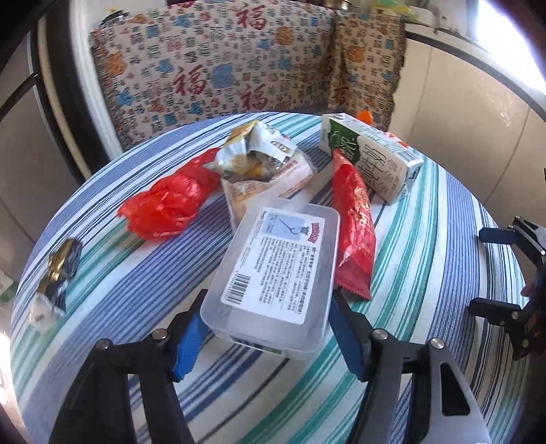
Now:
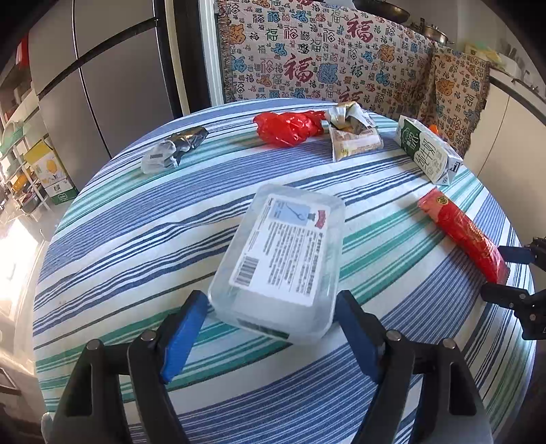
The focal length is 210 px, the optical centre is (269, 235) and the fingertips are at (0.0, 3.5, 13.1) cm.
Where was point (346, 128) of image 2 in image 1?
[251, 171]
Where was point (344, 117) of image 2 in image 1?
[244, 154]
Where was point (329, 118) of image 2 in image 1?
[222, 165]
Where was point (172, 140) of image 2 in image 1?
[44, 292]
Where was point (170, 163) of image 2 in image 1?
[57, 315]
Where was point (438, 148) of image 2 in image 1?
[390, 156]
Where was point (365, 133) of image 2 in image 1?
[282, 171]
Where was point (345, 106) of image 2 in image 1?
[242, 135]
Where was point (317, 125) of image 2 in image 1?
[207, 184]
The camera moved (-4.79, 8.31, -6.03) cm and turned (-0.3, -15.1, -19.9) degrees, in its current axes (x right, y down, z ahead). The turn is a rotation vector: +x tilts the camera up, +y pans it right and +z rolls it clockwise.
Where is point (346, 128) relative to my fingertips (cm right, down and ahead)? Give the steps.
Same point in image 1: (251, 171)
Lens distortion: too large to triangulate
Depth ≈ 21.2 cm
Right of the camera ≈ 9.0 cm
Down from the camera ≈ -12.5 cm
From the fingertips = (right, down, depth) - fingertips = (9.0, -12.5, 21.2) - (0.0, 3.5, 13.1) = (9.0, -16.0, 8.1) cm
Between the fingers? no
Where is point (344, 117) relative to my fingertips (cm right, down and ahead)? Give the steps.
Same point in image 1: (244, 154)
Lens distortion: too large to triangulate
Depth ≈ 20.8 cm
Right of the camera ≈ 8.8 cm
Down from the camera ≈ -13.9 cm
From the fingertips = (right, down, depth) - fingertips = (8.8, -13.9, 20.8) - (0.0, 3.5, 13.1) = (8.8, -17.4, 7.7) cm
Between the fingers? no
